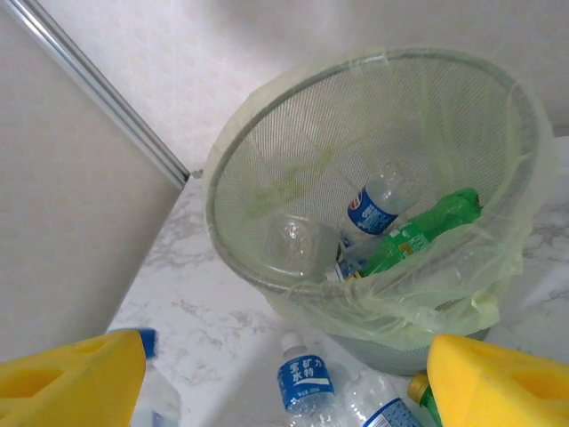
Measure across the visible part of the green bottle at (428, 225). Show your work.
True size ~ 12.1 cm
Edges: (371, 258), (478, 198)
Size in pixels = sqrt((478 - 371)**2 + (258 - 198)**2) = 123 px
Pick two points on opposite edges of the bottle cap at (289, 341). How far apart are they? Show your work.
True size ~ 2.9 cm
Edges: (281, 344), (301, 337)
Size in pixels = sqrt((301 - 281)**2 + (344 - 337)**2) = 21 px
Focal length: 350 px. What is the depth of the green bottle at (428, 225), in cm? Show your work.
Distance from the camera = focal length * true size / size in pixels = 350 * 12.1 / 123 = 34.4 cm
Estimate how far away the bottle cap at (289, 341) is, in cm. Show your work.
Distance from the camera = focal length * true size / size in pixels = 350 * 2.9 / 21 = 48.3 cm
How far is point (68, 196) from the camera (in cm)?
70.3
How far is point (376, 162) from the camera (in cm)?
44.0
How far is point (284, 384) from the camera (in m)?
0.417
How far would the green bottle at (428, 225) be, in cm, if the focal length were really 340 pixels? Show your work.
Distance from the camera = focal length * true size / size in pixels = 340 * 12.1 / 123 = 33.4 cm
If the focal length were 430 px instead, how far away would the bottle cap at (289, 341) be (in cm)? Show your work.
Distance from the camera = focal length * true size / size in pixels = 430 * 2.9 / 21 = 59.4 cm
